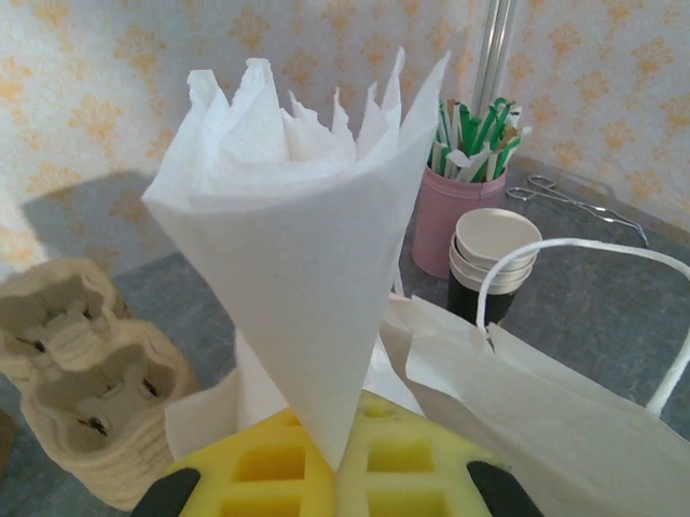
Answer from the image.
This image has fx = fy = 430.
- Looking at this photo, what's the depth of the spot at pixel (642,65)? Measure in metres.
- Estimated at 0.651 m.
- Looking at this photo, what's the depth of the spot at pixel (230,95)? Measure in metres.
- Estimated at 0.581 m.
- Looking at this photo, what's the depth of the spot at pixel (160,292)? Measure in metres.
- Estimated at 0.590 m.
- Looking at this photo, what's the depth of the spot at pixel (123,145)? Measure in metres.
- Estimated at 0.535 m.
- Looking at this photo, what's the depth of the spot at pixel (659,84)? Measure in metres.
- Estimated at 0.643 m.
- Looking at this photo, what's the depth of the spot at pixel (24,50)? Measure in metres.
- Estimated at 0.431 m.
